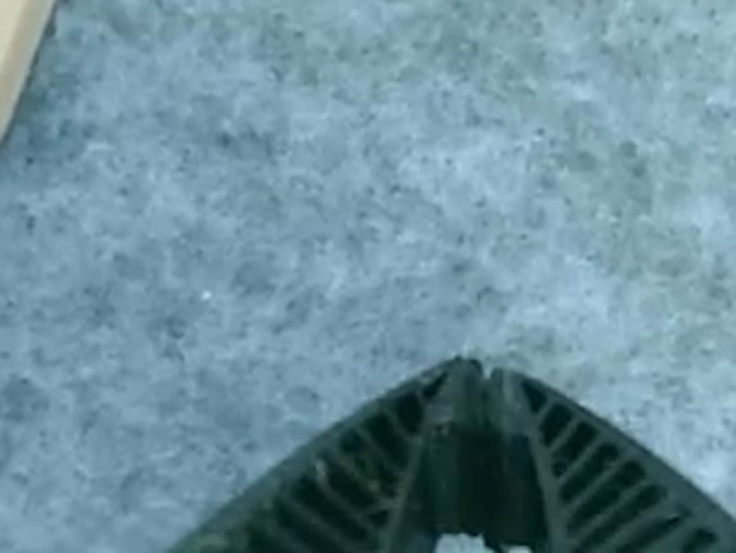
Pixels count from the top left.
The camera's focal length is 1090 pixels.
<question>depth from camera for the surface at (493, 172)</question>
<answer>150 millimeters</answer>
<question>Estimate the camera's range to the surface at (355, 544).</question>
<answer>99 millimeters</answer>
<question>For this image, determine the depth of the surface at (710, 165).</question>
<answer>149 millimeters</answer>
